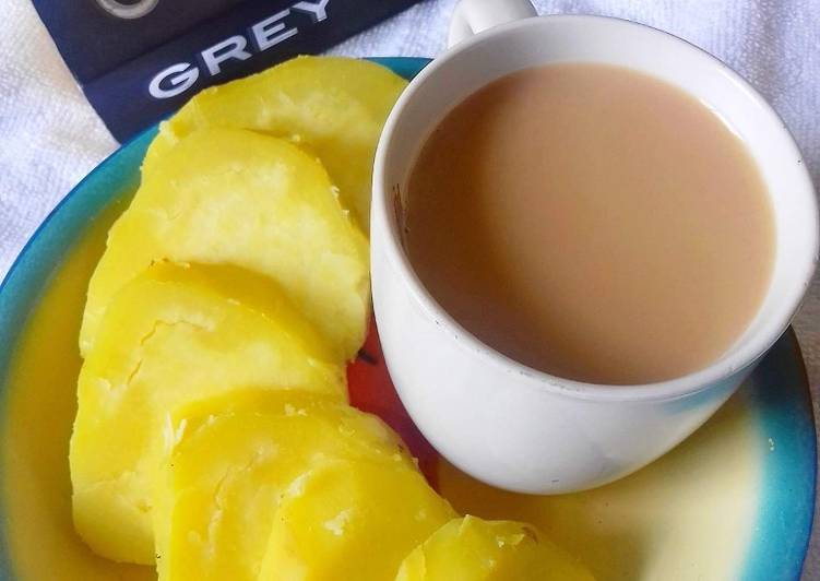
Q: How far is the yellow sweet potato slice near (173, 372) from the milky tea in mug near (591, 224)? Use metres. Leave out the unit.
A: 0.091
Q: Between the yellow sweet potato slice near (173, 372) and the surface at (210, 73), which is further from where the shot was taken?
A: surface at (210, 73)
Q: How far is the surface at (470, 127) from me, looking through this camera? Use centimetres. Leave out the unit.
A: 30.2
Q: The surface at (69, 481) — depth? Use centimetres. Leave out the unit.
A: 31.3
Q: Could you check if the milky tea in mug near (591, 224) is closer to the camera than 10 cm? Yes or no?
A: no
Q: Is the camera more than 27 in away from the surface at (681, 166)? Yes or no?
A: no
